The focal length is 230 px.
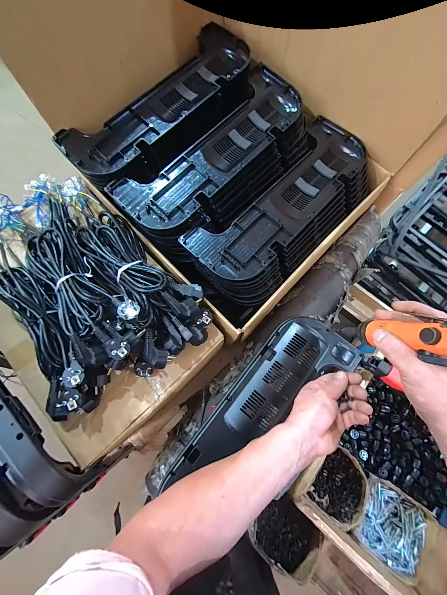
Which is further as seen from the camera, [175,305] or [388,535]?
[388,535]

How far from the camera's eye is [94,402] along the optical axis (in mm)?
423

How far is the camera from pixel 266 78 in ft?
1.83

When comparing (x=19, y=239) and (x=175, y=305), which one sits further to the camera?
(x=19, y=239)

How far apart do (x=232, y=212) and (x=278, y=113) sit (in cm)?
25.2

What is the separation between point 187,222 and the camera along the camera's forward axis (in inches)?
18.90

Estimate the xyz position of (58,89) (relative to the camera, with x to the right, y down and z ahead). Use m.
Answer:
(-0.325, -0.411, 0.463)

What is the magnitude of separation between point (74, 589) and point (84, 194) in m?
0.64

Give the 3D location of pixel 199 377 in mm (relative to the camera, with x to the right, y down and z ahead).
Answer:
(-71, 238, 699)

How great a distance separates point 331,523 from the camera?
0.51 m

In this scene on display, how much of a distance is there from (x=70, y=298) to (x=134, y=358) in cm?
16.4

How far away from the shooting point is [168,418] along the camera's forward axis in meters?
0.66

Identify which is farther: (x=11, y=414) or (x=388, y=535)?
(x=388, y=535)

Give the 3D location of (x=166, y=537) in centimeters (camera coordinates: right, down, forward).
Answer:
(-6.9, 29.3, 28.6)

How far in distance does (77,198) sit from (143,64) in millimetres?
354

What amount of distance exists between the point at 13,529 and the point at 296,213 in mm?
705

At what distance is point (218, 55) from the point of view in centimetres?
54.8

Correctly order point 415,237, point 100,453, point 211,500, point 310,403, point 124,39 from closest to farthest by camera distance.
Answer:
point 211,500 < point 310,403 < point 100,453 < point 124,39 < point 415,237

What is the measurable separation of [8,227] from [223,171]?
0.48 m

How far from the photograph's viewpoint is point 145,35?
1.706 ft

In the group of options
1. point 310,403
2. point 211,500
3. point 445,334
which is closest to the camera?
point 445,334

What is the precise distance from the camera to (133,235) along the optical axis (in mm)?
504

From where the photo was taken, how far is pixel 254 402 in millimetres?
447
